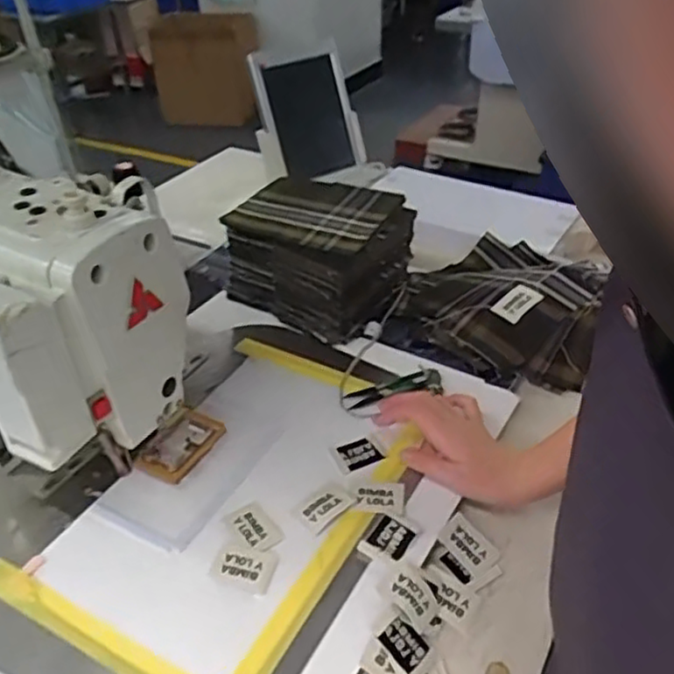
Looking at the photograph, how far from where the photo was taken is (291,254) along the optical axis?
2.467 ft

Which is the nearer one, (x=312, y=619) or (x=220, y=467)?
(x=312, y=619)

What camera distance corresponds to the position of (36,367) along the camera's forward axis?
44.0cm

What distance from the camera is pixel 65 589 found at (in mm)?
537

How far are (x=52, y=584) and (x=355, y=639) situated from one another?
9.40 inches

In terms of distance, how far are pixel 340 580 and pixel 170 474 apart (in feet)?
0.583

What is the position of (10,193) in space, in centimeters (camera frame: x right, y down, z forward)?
(-24.0, -10.5, 51.0)

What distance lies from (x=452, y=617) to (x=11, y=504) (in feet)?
1.279

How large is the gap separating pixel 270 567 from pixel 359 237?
1.190 feet

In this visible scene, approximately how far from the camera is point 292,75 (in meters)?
1.058

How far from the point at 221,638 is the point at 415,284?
1.692 ft

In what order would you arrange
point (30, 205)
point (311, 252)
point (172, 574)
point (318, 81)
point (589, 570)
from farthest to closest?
point (318, 81)
point (311, 252)
point (172, 574)
point (30, 205)
point (589, 570)

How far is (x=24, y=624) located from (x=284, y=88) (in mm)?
803

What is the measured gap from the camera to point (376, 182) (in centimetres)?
113.6

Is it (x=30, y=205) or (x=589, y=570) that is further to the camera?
(x=30, y=205)

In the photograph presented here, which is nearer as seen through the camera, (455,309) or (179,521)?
(179,521)

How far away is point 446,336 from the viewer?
780 mm

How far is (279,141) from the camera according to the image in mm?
1041

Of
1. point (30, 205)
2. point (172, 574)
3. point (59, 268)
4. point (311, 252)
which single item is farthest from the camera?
point (311, 252)

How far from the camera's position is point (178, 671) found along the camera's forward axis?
1.581 ft

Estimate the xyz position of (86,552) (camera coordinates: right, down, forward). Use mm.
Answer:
(-204, 175, 563)

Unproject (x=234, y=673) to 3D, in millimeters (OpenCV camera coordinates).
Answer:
(-71, 234, 482)

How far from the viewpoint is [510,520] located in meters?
0.604
